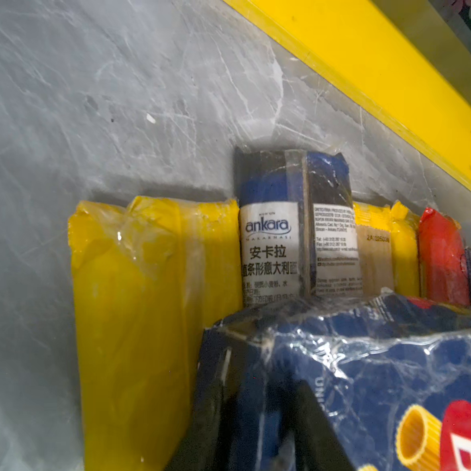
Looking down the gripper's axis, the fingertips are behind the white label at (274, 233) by 85 mm.
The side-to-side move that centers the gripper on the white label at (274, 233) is 10 mm to the right.
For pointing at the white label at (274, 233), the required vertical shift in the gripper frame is up.
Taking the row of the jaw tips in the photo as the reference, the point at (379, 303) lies above it.
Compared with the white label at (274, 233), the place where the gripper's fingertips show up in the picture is lower.
